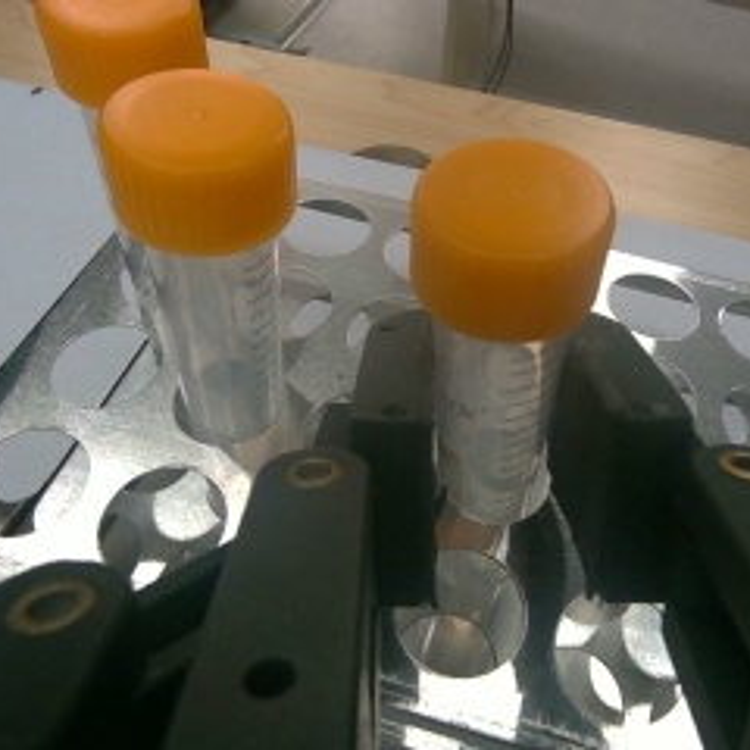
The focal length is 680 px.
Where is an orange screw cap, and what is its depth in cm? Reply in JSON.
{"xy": [114, 39], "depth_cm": 8.6}
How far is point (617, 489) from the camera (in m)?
0.075
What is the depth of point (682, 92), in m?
1.676
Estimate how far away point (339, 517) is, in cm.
6.4
